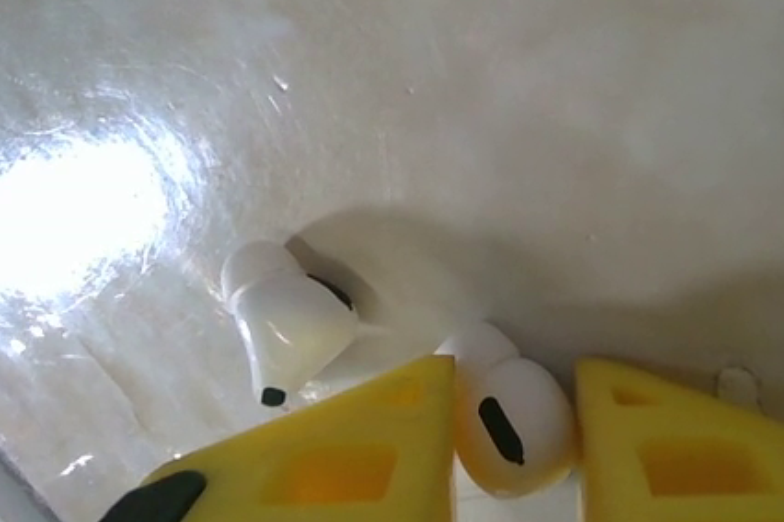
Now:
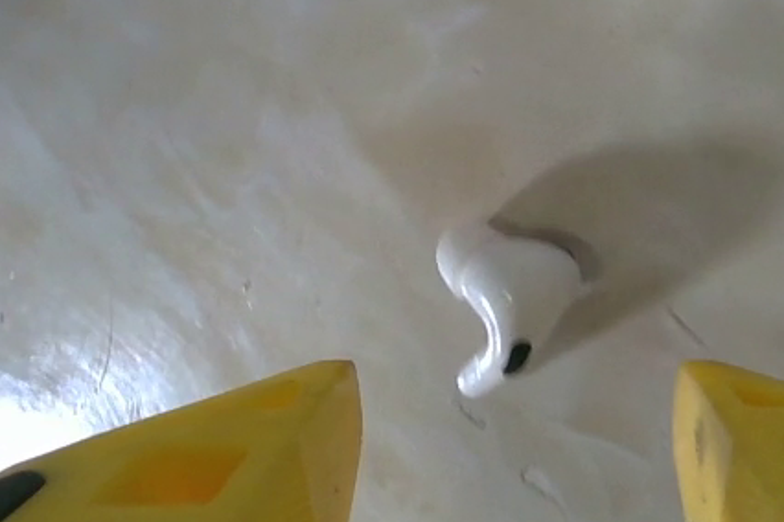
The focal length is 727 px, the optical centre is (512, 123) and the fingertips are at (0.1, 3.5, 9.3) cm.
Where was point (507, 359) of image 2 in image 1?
[261, 395]
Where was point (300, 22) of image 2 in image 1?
out of view
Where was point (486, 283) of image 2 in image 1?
[252, 321]
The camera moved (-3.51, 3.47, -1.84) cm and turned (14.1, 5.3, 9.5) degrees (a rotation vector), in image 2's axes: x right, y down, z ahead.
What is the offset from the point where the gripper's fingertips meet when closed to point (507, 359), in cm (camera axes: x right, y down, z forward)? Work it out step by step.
In image 1: (261, 395)
Lens distortion: small
Corrected for the turn = (261, 395) rotated by (-14.1, -5.3, -9.5) degrees = (214, 695)
Shift in y = 695 - 359 = 336 px
Pixels from centre = 695 - 123 = 572 px
Depth = (focal length * move down - pixels from centre * move ahead) / shift = (727 * 3.47 - 572 * (-1.84)) / 336 = (2522.69 - (-1052.48)) / 336 = 3575.17 / 336 = 10.6 cm
Right of the camera = (x - centre x) * depth / focal length = (507 - 512) * 10.6 / 727 = -0.1 cm
Down from the camera = (y - centre y) * depth / focal length = (359 - 123) * 10.6 / 727 = 3.4 cm
From the fingertips = (right, down, depth) - fingertips = (-0.1, 3.4, 10.6) - (0.1, 3.5, 9.3) = (-0.2, -0.1, 1.3) cm
Would closing now pinch that exact spot? maybe
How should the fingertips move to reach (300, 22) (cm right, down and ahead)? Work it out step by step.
In image 1: out of view, so can't triangulate
Estimated depth ~ 12.7 cm
Right of the camera = (x - centre x) * depth / focal length = (300 - 512) * 12.7 / 727 = -3.7 cm
Down from the camera = (y - centre y) * depth / focal length = (22 - 123) * 12.7 / 727 = -1.8 cm
From the fingertips = (right, down, depth) - fingertips = (-3.7, -1.8, 12.7) - (0.1, 3.5, 9.3) = (-3.8, -5.3, 3.4) cm
Would closing now pinch that exact spot? no
